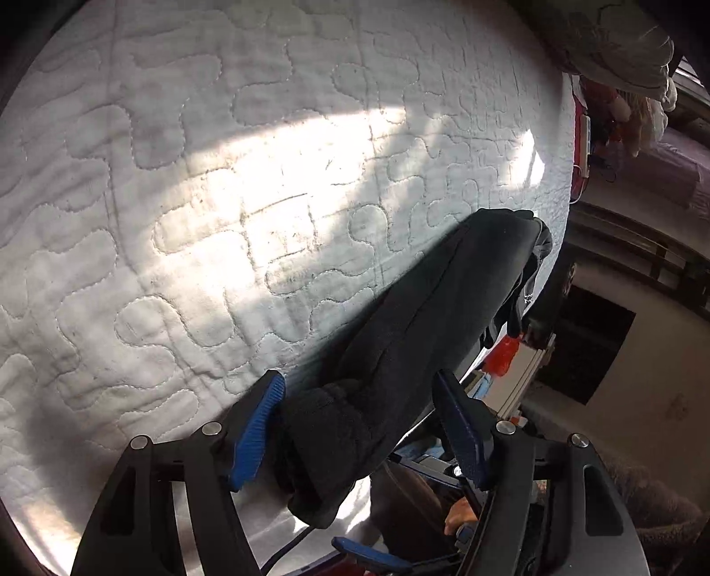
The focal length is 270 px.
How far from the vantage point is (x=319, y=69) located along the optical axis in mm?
89

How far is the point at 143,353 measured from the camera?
0.088 meters

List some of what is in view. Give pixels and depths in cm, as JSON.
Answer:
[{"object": "pants", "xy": [426, 310], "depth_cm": 16.9}]

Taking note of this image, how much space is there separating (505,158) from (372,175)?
0.188 meters

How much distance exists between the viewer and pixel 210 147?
0.261 feet

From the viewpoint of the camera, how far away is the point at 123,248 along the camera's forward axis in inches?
2.82

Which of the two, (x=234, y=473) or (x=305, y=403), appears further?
(x=305, y=403)

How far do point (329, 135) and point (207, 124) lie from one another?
0.055 meters

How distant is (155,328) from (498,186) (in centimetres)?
29.1

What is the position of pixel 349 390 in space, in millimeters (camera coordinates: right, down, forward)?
(-4, 48, 144)

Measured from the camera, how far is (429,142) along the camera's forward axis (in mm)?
148

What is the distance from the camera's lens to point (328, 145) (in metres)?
0.109

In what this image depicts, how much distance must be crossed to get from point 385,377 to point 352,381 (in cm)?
1.9

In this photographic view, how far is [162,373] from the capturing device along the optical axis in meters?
0.097

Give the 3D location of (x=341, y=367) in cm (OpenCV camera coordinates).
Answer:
(-0.9, 3.9, 15.7)

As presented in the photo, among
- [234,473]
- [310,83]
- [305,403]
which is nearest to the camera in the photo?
[234,473]

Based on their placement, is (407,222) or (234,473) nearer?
(234,473)

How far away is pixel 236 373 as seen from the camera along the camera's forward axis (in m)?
0.125
